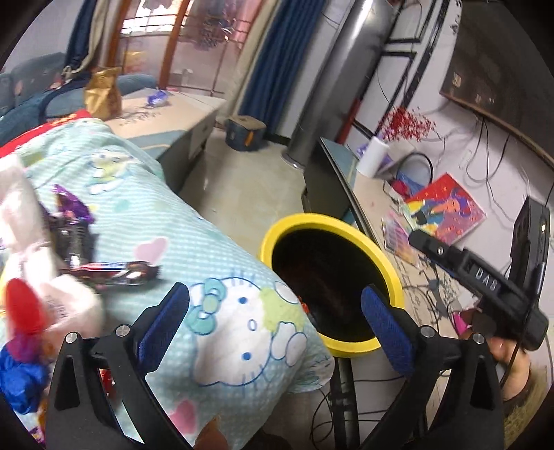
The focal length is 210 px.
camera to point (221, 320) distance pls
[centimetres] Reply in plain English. About 15.1cm from the camera.
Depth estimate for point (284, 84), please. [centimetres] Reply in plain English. 162.6cm from the camera.
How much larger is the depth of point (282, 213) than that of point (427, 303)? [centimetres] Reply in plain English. My estimate is 82.9cm.
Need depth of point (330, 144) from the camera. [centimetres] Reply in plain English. Depth: 116.5cm.
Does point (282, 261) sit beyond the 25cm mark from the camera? yep
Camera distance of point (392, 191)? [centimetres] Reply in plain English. Close to 89.5cm.
